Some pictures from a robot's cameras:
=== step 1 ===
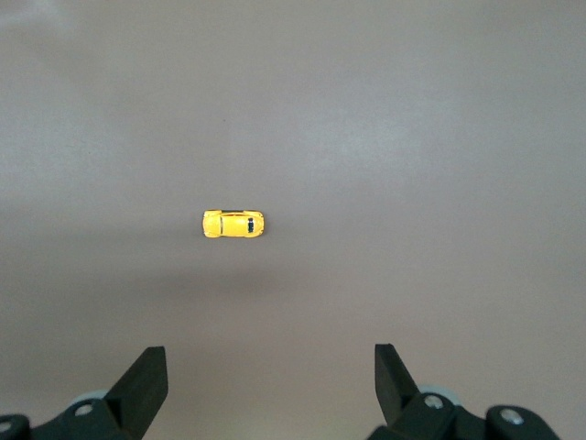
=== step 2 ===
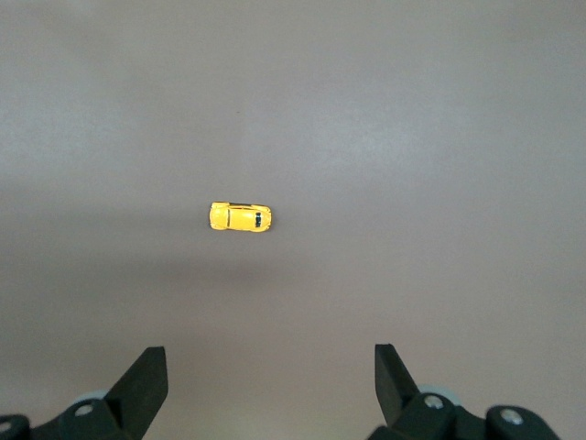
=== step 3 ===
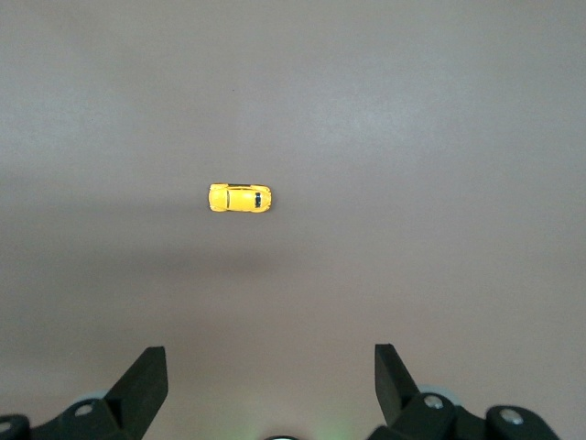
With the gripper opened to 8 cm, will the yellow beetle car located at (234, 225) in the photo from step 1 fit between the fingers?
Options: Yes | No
Yes

